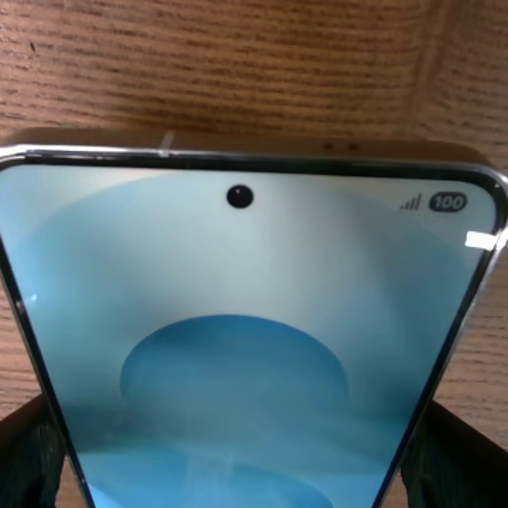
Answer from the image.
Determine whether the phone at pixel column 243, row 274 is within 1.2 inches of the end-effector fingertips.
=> no
